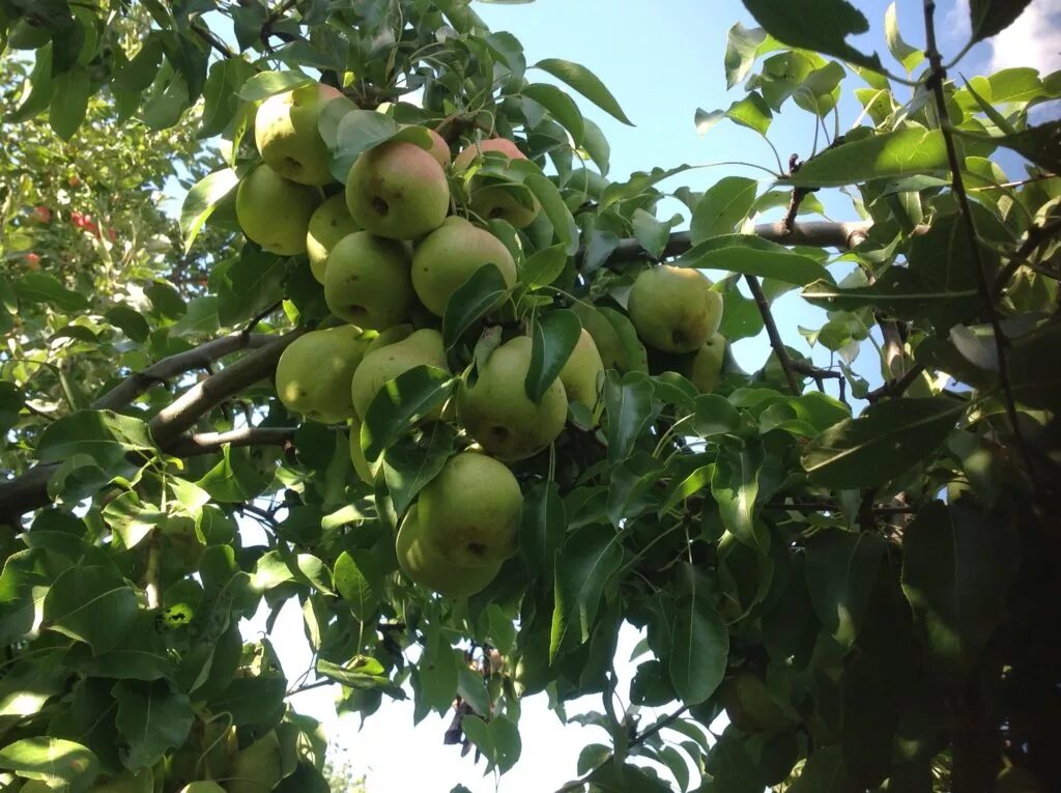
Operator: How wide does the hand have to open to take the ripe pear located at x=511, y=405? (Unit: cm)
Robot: Approx. 6.3 cm
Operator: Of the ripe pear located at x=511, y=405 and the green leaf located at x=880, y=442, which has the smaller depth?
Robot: The green leaf
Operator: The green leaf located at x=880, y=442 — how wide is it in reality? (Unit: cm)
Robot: Approx. 3.7 cm
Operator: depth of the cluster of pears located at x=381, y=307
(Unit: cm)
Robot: Approx. 90.0 cm
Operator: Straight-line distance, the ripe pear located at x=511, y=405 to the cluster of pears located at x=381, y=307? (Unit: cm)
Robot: Approx. 13.3 cm
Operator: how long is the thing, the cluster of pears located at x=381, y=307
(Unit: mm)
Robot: Approx. 317 mm
